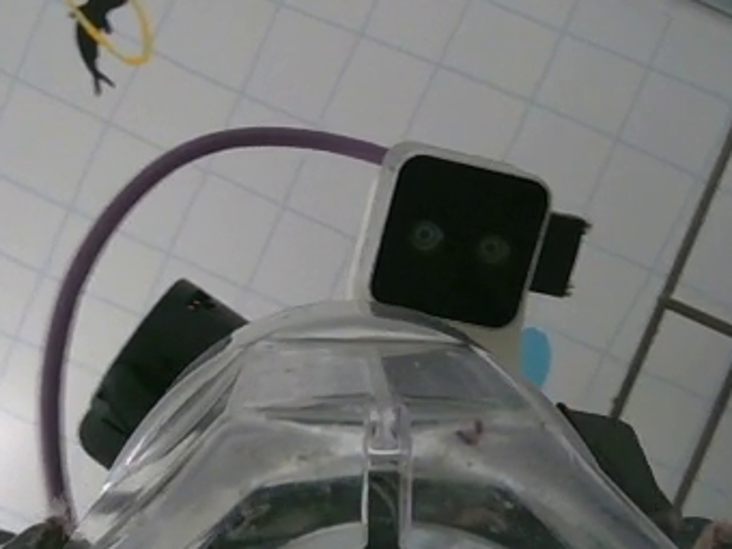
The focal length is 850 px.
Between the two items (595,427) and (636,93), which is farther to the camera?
(636,93)

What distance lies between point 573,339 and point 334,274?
0.22 m

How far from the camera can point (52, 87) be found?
751 mm

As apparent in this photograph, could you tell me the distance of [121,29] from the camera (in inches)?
29.37

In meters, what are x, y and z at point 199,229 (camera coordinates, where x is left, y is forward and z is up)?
(0.150, 0.758, 0.041)

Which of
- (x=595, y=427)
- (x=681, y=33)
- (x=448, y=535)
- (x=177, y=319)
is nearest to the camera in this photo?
(x=448, y=535)

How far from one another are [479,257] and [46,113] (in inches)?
25.02

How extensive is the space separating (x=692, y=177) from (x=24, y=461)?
657mm

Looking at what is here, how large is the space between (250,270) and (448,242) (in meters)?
0.55

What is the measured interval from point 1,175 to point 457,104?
417 millimetres

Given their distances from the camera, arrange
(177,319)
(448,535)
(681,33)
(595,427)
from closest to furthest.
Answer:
(448,535) < (595,427) < (177,319) < (681,33)

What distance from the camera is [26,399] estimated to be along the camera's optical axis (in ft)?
2.53

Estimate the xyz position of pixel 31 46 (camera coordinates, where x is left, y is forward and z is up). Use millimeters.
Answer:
(302, 749, 206)

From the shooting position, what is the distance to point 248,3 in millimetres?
742

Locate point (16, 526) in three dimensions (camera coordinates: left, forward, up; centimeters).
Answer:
(32.6, 78.1, -23.5)

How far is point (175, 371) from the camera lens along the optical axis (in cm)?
27.8

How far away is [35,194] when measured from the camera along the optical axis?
75.9cm

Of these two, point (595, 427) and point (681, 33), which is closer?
point (595, 427)

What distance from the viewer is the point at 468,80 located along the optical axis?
741 mm

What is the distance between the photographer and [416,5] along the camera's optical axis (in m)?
0.74

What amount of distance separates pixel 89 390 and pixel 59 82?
0.28 metres

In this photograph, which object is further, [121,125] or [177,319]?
[121,125]

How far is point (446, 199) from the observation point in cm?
21.8
